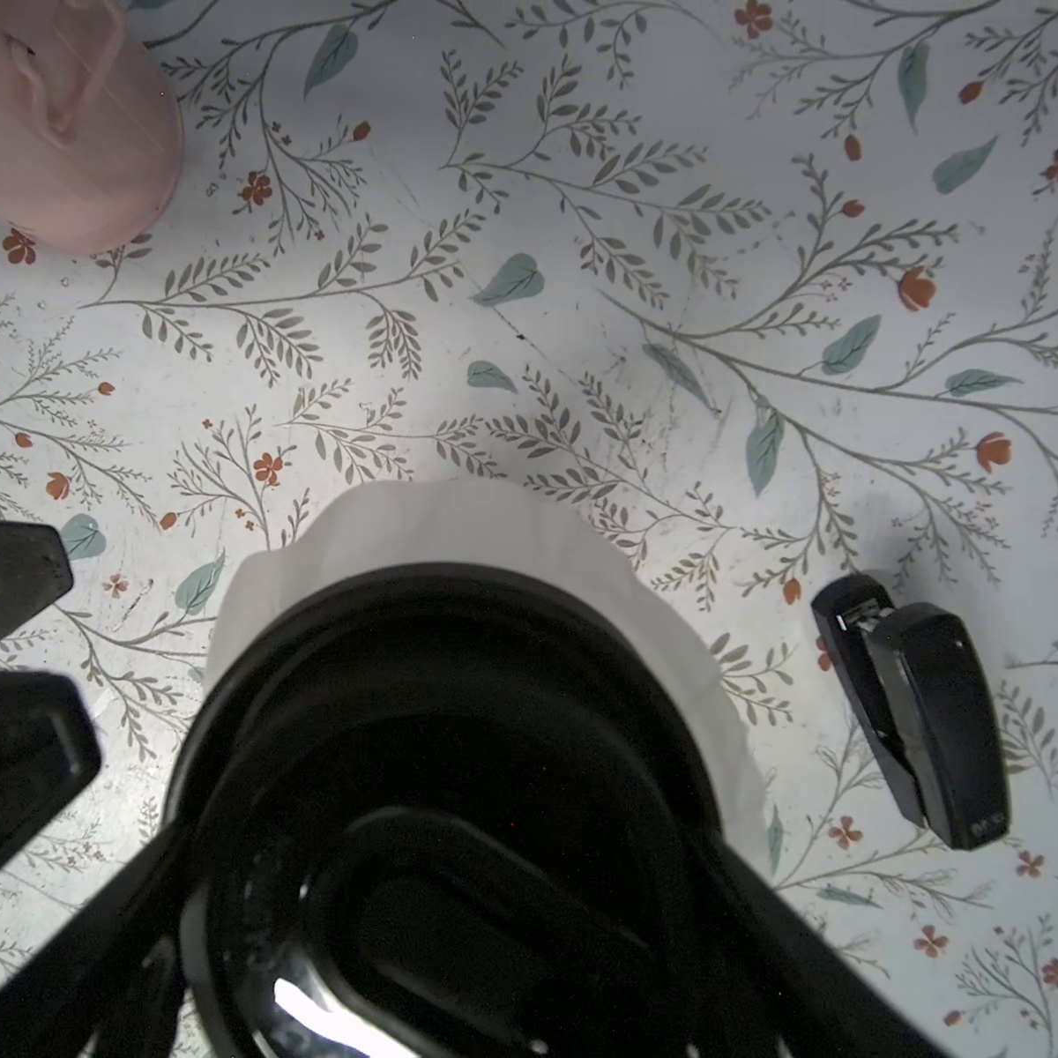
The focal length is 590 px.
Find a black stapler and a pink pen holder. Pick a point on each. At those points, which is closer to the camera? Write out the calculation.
Black stapler: pixel (901, 651), depth: about 22.2 cm
Pink pen holder: pixel (19, 100), depth: about 18.0 cm
Compare the depths: 18.0 < 22.2
Closer to the camera: pink pen holder
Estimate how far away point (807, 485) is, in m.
0.267
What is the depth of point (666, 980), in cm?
8.1
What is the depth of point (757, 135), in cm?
25.9
